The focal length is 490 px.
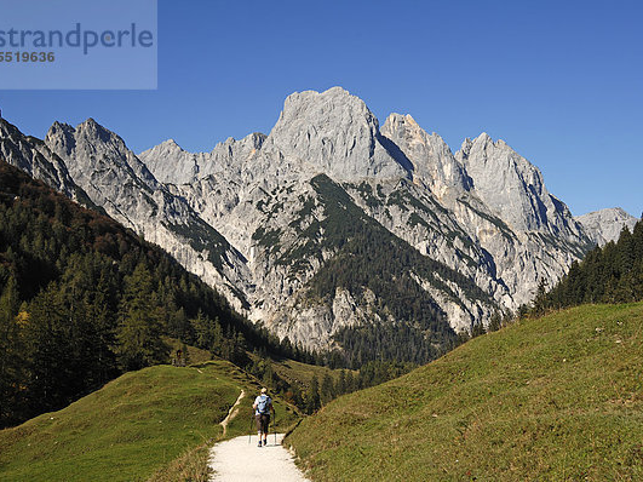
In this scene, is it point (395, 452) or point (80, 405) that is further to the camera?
point (80, 405)

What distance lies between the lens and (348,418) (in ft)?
109

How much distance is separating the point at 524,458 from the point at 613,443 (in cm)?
291

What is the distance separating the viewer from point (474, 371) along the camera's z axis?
3569cm

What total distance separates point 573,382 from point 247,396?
4586 cm

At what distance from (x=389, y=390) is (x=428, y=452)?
15.7 meters

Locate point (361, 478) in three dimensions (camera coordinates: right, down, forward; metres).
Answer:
(1.75, 10.35, 21.07)

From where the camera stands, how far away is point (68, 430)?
54.6m

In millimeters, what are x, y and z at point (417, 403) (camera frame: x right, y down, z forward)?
(6534, 11109, 32915)

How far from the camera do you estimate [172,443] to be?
43.7m

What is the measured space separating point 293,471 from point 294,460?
8.64ft

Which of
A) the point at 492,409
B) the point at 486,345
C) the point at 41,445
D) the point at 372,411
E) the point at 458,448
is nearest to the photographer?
the point at 458,448

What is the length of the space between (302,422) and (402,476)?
73.1ft

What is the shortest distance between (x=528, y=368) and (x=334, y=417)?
45.2 feet

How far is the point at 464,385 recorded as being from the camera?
1284 inches

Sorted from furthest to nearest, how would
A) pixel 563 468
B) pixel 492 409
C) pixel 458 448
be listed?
1. pixel 492 409
2. pixel 458 448
3. pixel 563 468

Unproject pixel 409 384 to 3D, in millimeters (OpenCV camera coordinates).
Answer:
(6900, 11184, 37624)

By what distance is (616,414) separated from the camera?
1832 centimetres

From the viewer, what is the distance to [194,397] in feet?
196

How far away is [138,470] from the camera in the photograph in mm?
34892

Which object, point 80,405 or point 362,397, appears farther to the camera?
point 80,405

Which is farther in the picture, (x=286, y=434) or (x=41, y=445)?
(x=41, y=445)

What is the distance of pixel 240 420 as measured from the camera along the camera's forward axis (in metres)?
52.2
